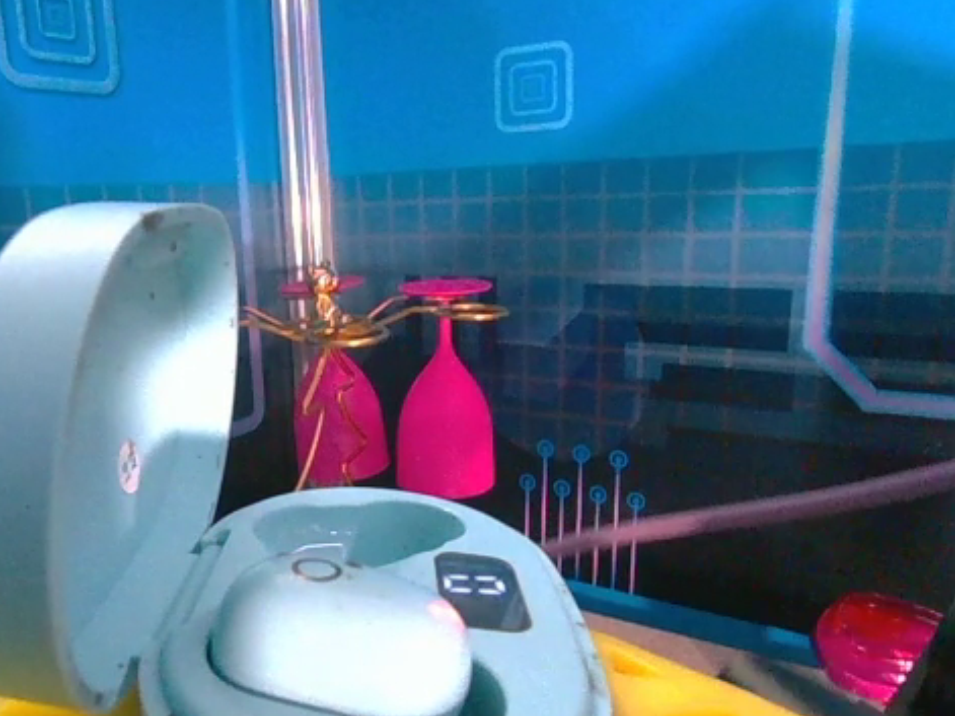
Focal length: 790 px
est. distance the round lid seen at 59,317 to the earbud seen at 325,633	1.2 inches.
